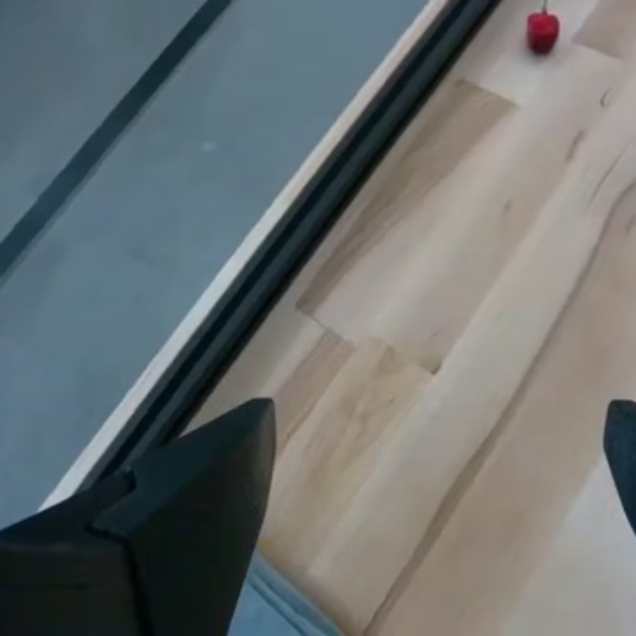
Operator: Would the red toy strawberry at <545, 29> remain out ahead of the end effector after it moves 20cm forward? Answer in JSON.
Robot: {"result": true}
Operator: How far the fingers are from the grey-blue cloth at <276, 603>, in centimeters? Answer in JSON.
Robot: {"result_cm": 19.6}
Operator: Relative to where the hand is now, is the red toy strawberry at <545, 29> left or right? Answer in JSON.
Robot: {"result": "right"}
